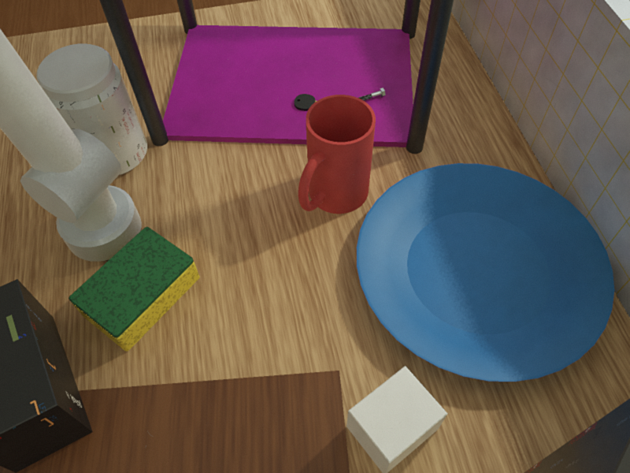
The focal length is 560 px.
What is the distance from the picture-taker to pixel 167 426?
483 millimetres

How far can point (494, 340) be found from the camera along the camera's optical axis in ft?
1.697

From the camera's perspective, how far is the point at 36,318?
0.479 m

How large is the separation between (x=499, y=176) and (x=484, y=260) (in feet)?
0.332

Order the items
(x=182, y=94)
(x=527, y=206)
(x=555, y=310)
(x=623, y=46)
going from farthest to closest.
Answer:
1. (x=182, y=94)
2. (x=527, y=206)
3. (x=555, y=310)
4. (x=623, y=46)

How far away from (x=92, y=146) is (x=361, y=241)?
26.7 centimetres

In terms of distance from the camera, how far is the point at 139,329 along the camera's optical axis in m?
0.520

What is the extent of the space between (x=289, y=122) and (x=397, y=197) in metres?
0.170

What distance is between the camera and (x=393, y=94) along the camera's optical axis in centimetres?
69.6

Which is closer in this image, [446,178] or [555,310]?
[555,310]

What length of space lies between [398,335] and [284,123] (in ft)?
0.988

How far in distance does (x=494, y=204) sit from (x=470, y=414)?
22.7cm

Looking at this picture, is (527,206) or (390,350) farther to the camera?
(527,206)

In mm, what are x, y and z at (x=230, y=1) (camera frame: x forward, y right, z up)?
(1997, -301, 835)

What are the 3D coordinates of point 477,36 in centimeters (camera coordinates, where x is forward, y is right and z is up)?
(74.0, 21.4, 26.3)

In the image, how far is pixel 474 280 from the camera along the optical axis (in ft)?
1.820

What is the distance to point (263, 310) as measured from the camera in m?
0.545

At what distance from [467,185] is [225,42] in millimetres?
382

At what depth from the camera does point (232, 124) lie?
2.205 feet

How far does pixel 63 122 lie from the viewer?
1.580ft

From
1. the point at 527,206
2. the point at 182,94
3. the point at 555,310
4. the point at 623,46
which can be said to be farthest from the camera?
the point at 182,94

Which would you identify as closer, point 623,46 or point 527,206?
point 623,46

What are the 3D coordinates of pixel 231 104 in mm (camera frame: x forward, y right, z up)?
(691, -102, 162)
